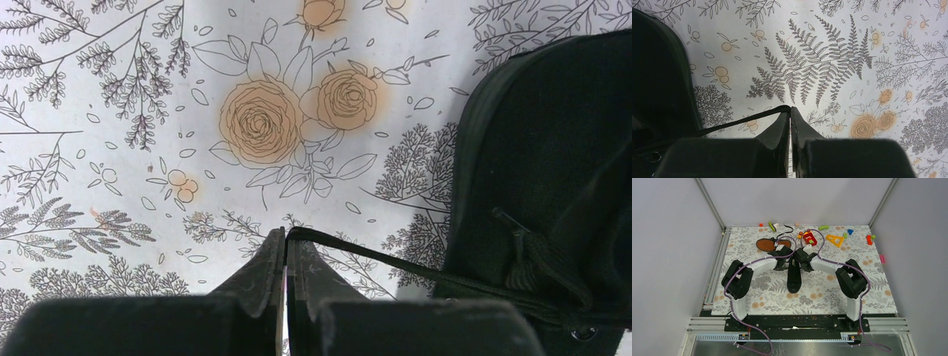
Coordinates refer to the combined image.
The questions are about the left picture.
You're trying to reach the shoe near 545,150. Move left or right? Tell me briefly.
Confirmed: right.
Depth reading at the shoe near 545,150? Tell me briefly.
Maybe 4.3 in.
